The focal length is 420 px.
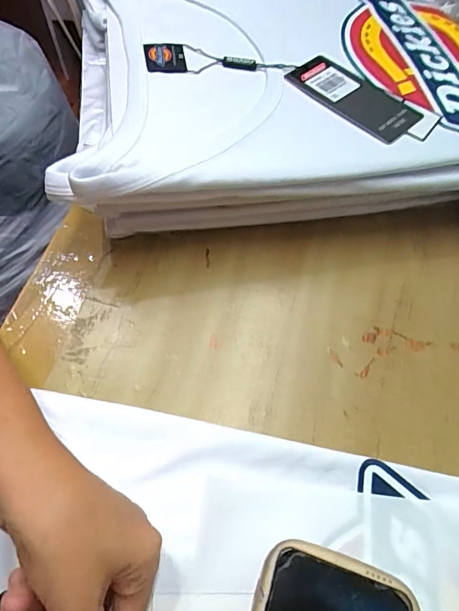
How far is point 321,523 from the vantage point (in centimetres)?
24.5

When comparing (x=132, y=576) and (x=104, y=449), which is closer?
(x=132, y=576)

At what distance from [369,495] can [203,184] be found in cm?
22.3

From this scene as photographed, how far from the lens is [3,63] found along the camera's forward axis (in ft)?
2.01

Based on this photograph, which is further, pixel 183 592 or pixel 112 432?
pixel 112 432

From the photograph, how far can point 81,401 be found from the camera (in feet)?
0.88

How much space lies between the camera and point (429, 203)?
1.262 ft

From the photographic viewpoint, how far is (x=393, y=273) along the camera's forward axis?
349mm

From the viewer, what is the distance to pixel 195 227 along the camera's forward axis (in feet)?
1.15

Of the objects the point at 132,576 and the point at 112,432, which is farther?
the point at 112,432

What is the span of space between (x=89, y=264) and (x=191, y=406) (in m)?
0.14

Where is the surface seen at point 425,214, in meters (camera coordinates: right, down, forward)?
(0.177, -0.082, 0.383)

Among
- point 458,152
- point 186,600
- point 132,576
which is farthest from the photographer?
point 458,152

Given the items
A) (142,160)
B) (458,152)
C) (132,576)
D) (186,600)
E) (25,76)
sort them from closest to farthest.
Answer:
(132,576) < (186,600) < (142,160) < (458,152) < (25,76)

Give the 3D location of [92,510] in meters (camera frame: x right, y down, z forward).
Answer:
(-0.058, 0.087, 0.179)

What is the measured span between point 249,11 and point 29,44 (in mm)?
390

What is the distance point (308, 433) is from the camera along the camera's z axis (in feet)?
0.93

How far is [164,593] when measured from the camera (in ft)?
0.73

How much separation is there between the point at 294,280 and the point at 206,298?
0.238ft

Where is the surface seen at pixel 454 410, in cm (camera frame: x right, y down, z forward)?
(15.6, 7.3, 29.2)

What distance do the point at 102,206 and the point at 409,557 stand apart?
0.30 metres

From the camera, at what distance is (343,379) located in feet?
0.98

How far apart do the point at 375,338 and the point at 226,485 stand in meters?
0.15
